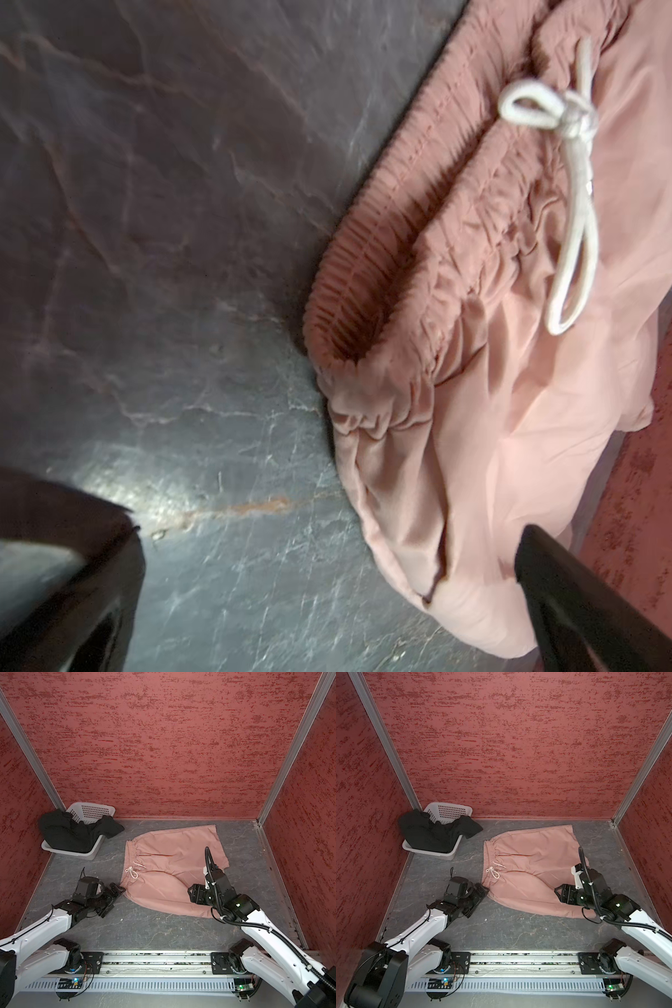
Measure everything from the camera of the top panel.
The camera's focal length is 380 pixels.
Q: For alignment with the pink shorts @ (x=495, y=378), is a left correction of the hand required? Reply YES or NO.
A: NO
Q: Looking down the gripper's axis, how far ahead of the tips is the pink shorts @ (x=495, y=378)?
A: 55 mm
